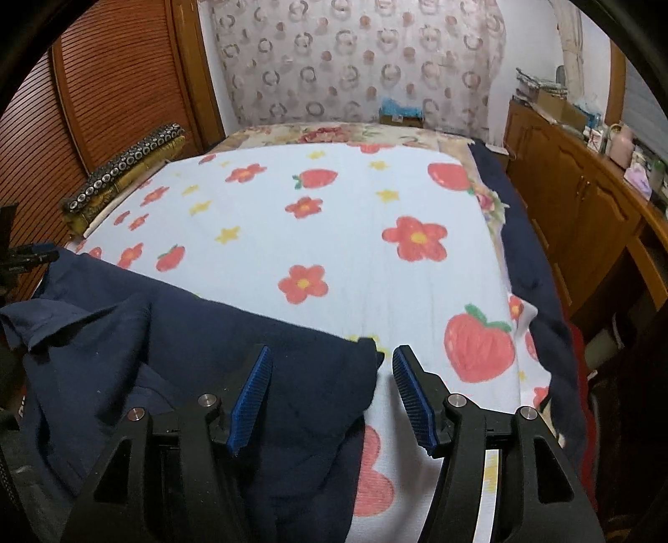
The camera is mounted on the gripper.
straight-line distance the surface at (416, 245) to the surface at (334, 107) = 195.5 cm
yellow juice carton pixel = yellow juice carton not visible
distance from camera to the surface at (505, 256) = 52.2 cm
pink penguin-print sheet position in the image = not in frame
